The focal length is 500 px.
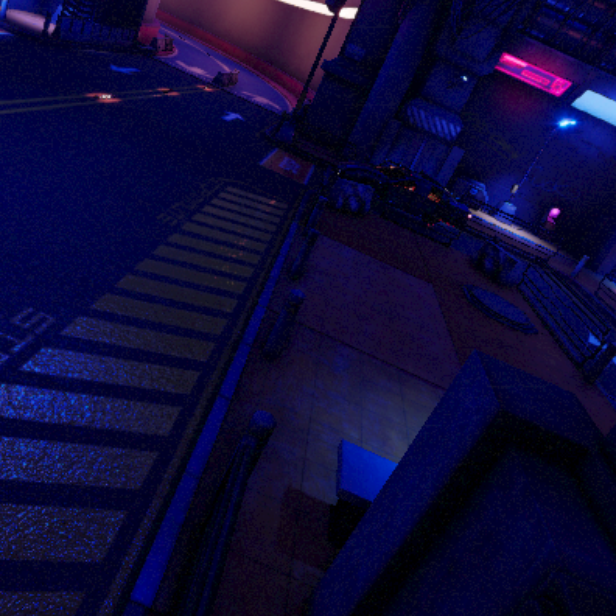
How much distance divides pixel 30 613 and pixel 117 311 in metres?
3.86

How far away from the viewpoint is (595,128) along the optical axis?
2647 centimetres

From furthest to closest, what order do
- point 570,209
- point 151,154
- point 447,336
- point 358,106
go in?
1. point 570,209
2. point 358,106
3. point 151,154
4. point 447,336

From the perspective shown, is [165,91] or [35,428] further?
[165,91]

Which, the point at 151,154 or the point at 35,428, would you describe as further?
the point at 151,154

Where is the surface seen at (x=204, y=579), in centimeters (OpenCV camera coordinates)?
(-58, 147, 296)

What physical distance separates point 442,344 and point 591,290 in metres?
14.7

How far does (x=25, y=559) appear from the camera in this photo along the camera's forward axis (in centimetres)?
400

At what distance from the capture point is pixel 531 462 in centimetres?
286

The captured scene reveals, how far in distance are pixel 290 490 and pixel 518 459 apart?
3126mm

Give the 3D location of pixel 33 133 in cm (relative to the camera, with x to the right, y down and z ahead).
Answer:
(-649, -415, 1095)

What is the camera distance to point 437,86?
2347 centimetres

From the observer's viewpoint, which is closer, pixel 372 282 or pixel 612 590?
pixel 612 590

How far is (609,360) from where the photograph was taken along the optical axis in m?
11.5

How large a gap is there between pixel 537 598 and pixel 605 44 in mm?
29228

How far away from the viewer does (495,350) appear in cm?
1119

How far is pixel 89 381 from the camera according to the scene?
568cm

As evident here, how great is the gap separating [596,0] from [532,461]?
89.8 ft

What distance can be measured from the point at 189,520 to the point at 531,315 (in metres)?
12.6

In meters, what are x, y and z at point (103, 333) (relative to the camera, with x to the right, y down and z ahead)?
(-2.66, 0.29, 6.42)

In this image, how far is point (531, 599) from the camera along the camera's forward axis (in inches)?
88.7

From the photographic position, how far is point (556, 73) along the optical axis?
24460mm

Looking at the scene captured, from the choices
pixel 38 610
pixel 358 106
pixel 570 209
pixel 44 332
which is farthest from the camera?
pixel 570 209
